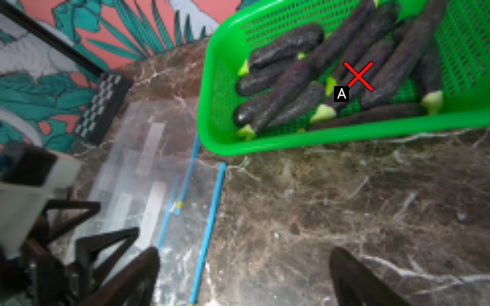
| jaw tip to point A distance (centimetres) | 29.4 |
